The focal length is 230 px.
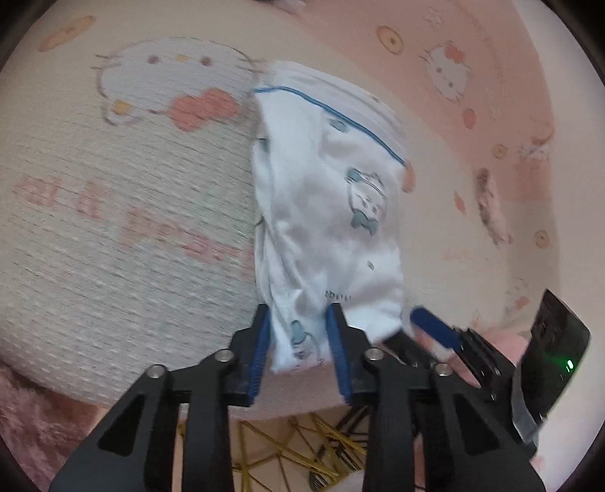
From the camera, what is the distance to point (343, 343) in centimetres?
9.0

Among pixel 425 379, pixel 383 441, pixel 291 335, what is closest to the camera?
pixel 383 441

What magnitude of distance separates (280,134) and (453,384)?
5.67 inches

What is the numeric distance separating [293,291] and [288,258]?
1.7 cm

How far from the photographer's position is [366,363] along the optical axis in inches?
2.92

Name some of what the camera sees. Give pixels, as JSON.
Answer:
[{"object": "big blanket", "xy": [113, 235]}, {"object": "white baby pants", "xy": [325, 212]}]

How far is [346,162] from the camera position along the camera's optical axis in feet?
0.45

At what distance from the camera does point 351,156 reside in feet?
0.46

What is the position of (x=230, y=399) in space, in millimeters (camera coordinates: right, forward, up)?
(-24, 65, -49)

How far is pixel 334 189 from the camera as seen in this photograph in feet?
0.42

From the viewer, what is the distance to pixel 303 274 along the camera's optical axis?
12.1cm

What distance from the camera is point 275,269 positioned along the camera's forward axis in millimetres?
121

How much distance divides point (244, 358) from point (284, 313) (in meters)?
0.04

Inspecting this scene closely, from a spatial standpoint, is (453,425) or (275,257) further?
(275,257)

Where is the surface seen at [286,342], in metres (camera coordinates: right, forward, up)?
(-0.008, 0.115, -0.046)

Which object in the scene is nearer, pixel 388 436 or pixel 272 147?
pixel 388 436

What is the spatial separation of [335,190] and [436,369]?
0.10m

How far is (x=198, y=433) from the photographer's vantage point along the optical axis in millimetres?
44
